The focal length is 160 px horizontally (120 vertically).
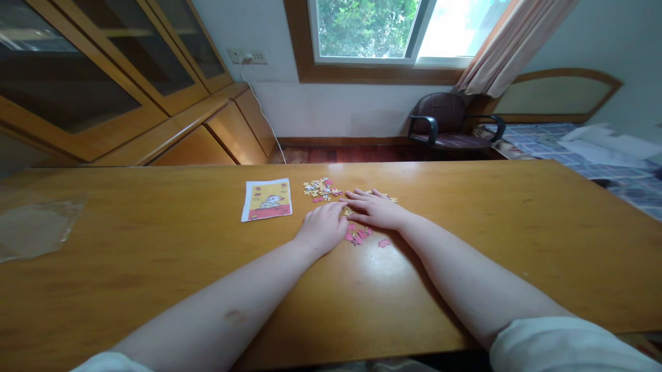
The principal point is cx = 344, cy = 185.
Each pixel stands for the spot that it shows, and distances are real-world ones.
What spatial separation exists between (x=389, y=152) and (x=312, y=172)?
4.778ft

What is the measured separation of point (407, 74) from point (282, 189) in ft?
5.240

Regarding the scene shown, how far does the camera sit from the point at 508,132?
1350 millimetres

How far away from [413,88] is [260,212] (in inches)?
69.16

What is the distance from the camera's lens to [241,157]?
41.70 inches

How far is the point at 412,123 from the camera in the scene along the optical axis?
1.441 m

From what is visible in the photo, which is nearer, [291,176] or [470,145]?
[291,176]

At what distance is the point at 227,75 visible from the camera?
1241mm

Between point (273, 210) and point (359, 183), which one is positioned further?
point (359, 183)

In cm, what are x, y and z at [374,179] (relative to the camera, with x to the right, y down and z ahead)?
(8.6, -2.4, 46.7)

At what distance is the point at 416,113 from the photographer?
142.8 centimetres

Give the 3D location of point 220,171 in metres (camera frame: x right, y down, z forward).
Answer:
(-0.372, -0.056, 0.484)

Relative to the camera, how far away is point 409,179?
46.5cm

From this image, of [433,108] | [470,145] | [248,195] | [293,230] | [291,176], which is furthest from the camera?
[433,108]

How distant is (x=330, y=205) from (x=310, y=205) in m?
0.082

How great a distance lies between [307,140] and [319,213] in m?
1.693

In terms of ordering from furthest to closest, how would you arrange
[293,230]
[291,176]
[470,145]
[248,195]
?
[470,145] > [291,176] > [248,195] > [293,230]

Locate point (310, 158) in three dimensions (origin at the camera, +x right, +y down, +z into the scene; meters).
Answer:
(-0.343, -0.374, 1.649)

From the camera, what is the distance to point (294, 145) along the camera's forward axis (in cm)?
177.0

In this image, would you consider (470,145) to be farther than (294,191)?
Yes

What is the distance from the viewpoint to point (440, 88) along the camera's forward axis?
1.381 meters

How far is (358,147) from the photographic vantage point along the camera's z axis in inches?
71.49

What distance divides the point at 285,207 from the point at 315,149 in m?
1.494
